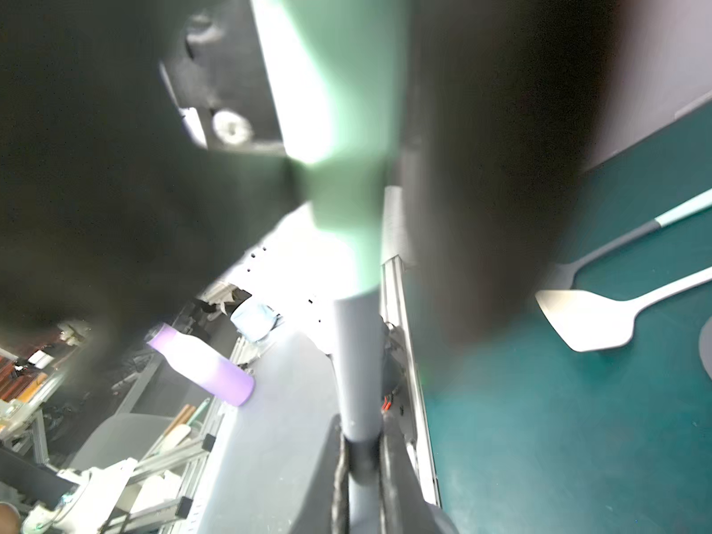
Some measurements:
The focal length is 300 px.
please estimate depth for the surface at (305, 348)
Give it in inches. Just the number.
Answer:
28.1
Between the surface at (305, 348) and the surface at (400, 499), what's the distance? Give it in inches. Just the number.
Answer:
26.5
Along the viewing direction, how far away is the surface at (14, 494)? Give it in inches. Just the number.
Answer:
24.3
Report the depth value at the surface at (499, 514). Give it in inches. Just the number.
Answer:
12.6
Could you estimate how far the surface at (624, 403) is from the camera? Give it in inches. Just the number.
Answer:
12.5
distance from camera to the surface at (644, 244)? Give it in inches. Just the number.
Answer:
16.3
